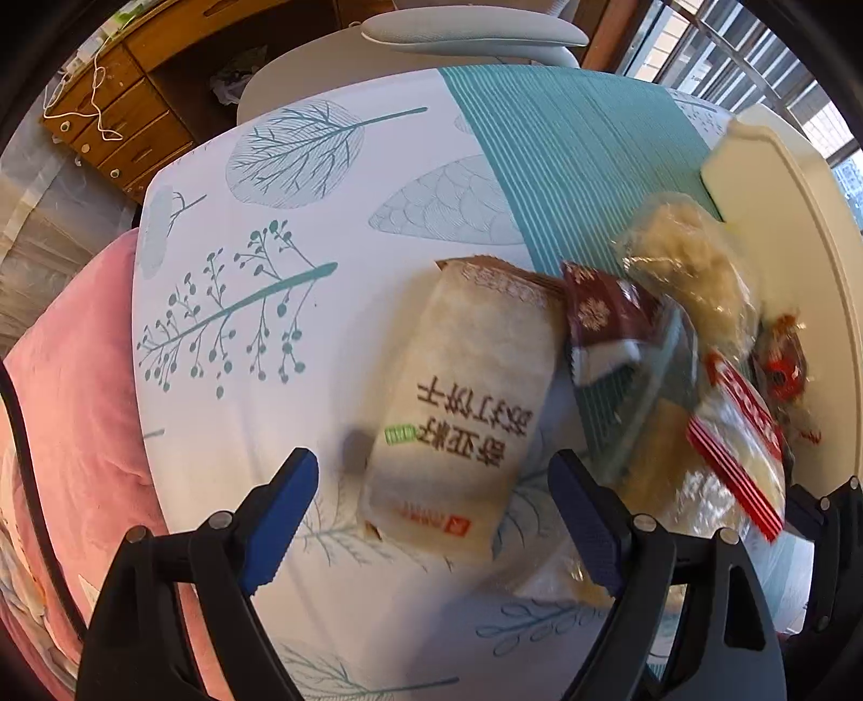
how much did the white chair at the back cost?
i can't tell its price from the photo.
Determine the physical width of the beige cracker pack at (463, 409). A rough figure will do. Reply in plain English.
60 millimeters
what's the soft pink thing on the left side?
a pink cushion or piece of bedding
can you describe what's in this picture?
a black gripper with blue pads is over a table with a leaf and tree patterned cloth, where a beige snack pack sits next to several other wrapped snacks and a cream-coloured container, with a chair and wooden drawers behind.
how far away is the tree-print tablecloth at (269, 259) from the camera in this shot
A rough figure will do. Reply in plain English.
Estimated at 144 millimeters.
